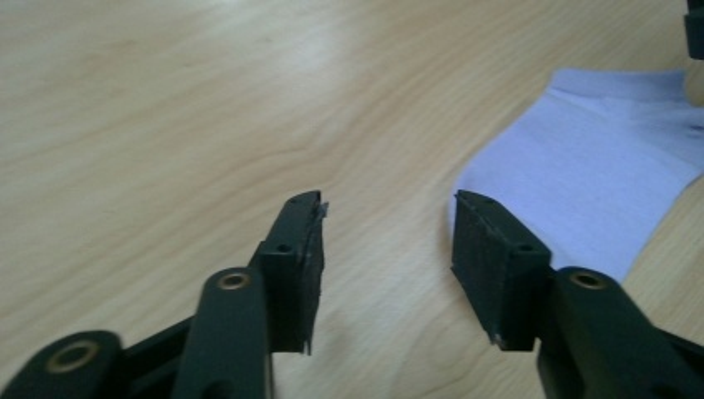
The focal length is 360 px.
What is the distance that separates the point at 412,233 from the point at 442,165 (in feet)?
0.143

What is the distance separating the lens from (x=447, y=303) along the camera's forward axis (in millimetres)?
150

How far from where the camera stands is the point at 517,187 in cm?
17.9

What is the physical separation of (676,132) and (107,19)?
1.242ft

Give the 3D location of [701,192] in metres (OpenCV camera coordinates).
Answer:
(0.171, -0.004, 0.176)

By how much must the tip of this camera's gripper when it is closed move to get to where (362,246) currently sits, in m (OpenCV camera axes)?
(-0.005, 0.014, 0.051)

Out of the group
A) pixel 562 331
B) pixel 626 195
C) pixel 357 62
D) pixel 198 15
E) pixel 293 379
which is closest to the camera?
pixel 562 331

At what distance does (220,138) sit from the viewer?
20.1cm

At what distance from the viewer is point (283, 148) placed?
0.644 ft

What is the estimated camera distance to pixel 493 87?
218 mm

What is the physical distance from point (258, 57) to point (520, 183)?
7.08 inches

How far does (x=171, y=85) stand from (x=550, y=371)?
0.241 meters

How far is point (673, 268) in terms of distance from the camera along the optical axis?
156mm

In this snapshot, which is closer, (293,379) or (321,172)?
(293,379)

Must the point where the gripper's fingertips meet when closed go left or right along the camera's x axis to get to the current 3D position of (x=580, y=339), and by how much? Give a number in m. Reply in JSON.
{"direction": "right", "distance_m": 0.027}

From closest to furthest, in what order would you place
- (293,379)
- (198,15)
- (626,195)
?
(293,379) → (626,195) → (198,15)

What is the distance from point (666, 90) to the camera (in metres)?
0.210

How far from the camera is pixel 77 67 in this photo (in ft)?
0.776

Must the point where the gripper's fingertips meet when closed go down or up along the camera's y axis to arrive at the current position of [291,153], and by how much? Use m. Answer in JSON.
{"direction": "up", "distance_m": 0.032}

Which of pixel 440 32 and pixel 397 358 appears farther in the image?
pixel 440 32

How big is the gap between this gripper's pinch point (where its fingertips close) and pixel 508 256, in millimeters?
46

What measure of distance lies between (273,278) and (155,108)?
0.187 m

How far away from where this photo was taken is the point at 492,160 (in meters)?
0.189

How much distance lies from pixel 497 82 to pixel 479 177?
0.247 ft

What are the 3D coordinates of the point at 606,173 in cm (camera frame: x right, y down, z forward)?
(12.9, -1.3, 18.2)

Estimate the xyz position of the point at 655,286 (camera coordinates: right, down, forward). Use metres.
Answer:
(0.128, 0.037, 0.152)

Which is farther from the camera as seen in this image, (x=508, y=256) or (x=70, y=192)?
(x=70, y=192)
